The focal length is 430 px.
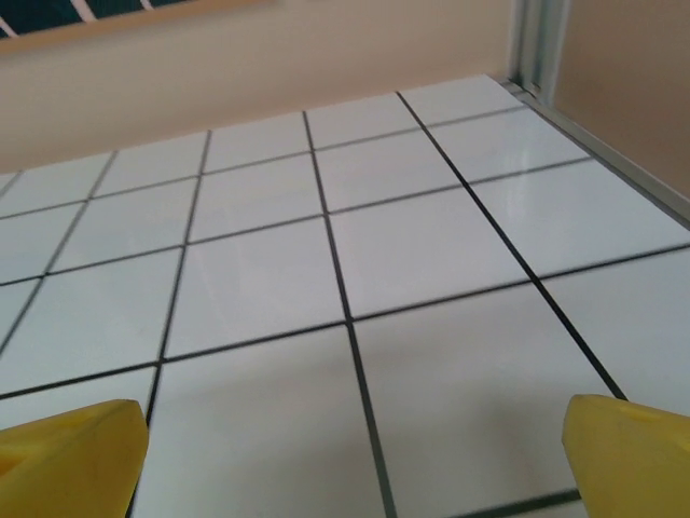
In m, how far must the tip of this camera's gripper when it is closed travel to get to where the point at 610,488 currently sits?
0.050

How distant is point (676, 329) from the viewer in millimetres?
188

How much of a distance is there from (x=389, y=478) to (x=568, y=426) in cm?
8.8

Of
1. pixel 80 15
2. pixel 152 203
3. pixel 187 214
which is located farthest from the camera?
pixel 80 15

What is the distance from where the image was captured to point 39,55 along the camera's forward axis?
0.403m

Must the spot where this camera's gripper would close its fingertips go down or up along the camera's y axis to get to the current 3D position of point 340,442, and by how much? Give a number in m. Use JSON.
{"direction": "down", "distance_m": 0.039}

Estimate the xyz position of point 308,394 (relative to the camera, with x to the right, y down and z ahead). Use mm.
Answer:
(-16, 59, 192)

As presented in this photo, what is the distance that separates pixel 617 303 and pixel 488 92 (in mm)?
279

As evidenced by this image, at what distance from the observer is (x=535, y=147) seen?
1.055ft

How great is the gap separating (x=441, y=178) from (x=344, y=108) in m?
0.171

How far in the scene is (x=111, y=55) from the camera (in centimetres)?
41.3

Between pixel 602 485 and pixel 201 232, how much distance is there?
10.86 inches

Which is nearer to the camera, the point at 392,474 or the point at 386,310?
the point at 392,474

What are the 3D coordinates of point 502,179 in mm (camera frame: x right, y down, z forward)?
(110, -58, 296)

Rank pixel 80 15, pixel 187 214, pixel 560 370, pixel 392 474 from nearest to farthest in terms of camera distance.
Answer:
pixel 392 474, pixel 560 370, pixel 187 214, pixel 80 15

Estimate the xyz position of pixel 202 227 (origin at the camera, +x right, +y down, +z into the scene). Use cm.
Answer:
(-10.3, -2.6, 30.8)

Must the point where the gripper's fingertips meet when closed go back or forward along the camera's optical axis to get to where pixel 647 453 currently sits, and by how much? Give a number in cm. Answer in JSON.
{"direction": "back", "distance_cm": 2.5}

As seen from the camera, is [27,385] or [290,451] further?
[27,385]

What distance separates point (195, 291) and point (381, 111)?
10.26 inches

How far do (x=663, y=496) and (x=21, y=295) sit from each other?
13.42 inches

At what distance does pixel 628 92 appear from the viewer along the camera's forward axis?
0.348 metres

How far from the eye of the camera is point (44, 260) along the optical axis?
1.006ft

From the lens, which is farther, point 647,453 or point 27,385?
point 27,385

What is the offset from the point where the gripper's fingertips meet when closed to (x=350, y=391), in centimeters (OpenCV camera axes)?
(0.1, 2.2, 9.7)

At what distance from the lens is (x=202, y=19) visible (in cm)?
40.7

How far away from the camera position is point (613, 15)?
0.356 meters

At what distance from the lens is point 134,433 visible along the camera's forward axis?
89 millimetres
